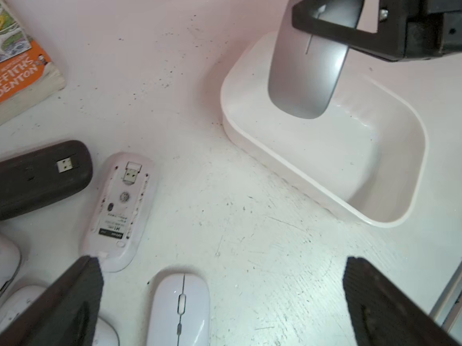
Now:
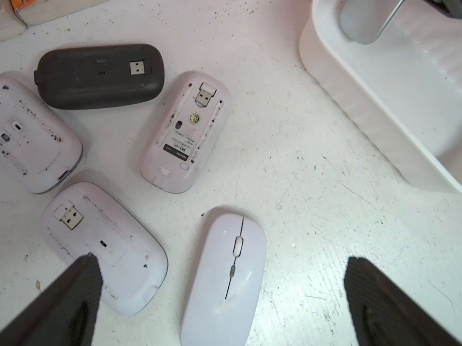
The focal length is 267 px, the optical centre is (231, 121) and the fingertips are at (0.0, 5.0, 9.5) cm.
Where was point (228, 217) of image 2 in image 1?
[170, 279]
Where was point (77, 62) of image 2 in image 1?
[5, 175]
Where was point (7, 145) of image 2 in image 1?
out of view
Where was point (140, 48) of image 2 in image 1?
[65, 146]
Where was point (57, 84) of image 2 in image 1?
out of view
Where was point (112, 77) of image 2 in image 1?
[41, 180]
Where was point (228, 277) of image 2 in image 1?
[176, 336]
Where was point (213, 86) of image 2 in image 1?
[138, 163]
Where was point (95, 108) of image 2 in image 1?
[29, 211]
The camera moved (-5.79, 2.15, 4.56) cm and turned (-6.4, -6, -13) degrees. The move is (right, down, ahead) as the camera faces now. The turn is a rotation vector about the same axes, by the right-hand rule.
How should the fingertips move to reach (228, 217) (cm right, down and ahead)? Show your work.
Same point in image 1: (170, 279)
Lens distortion: small
With the camera's turn undone = (170, 279) rotated by (6.4, 6, 13) degrees = (173, 225)
Disparity in x = 173 - 228 = -55 px
Pixels from centre = 173 - 231 = -58 px
Depth = (focal length * move right - pixels from centre * move ahead) / disparity = (267 * (-5.79) - (-58) * 4.56) / (-55) = (-1545.93 - (-264.48)) / (-55) = -1281.45 / (-55) = 23.3 cm
Right of the camera: about -0.3 cm
Down from the camera: about 7.8 cm
Offset = (right, down, depth) - fingertips = (-0.3, 7.8, 23.3) - (0.0, 5.0, 9.5) = (-0.3, 2.8, 13.8) cm
Between the fingers? no
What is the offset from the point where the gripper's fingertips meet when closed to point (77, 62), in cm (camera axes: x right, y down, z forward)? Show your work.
Same point in image 1: (5, 175)
Lens distortion: small, but non-square pixels can throw off triangulation
Estimated depth: about 24.5 cm
Right of the camera: about -14.1 cm
Down from the camera: about -5.1 cm
Offset = (right, down, depth) - fingertips = (-14.1, -5.1, 24.5) - (0.0, 5.0, 9.5) = (-14.1, -10.1, 15.0) cm
Between the fingers? no
